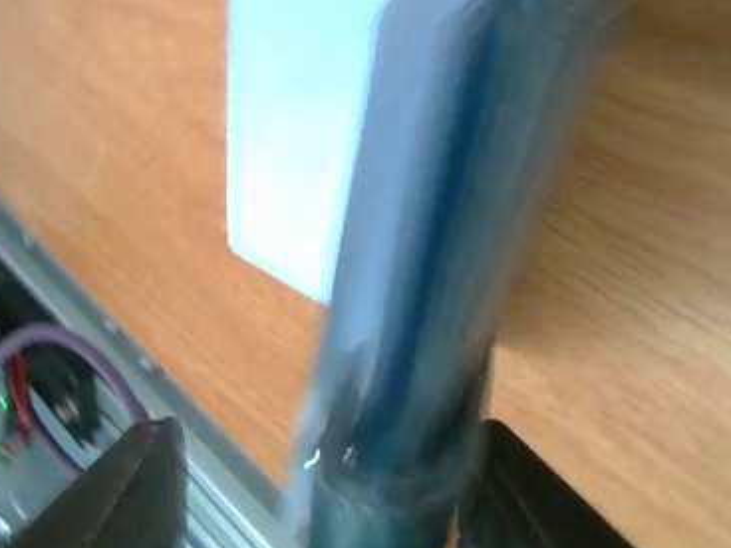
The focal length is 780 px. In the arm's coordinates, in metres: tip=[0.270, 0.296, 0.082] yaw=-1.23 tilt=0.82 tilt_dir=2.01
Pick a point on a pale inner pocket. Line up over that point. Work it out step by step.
Pale inner pocket: pixel (302, 70)
Going straight down, the gripper lands at: (616, 235)
Offset right in the image ≈ -0.077 m
Offset up in the image ≈ 0.009 m
Image right, in the arm's axes = (cos(yaw), sin(yaw)) = (cos(-1.23), sin(-1.23)) = (0.334, -0.942)
Image up, in the arm's axes = (-sin(yaw), cos(yaw)) = (0.942, 0.334)
Move = offset right * image right + offset up * image up = -0.077 * (0.334, -0.942) + 0.009 * (0.942, 0.334) = (-0.017, 0.076) m
New position = tip + move = (0.270, 0.296) + (-0.017, 0.076) = (0.253, 0.372) m
Distance to move = sqrt((-0.017)^2 + 0.076^2) = 0.078 m
Lined up already (within 0.02 m)? 0.078 >= 0.02, so no
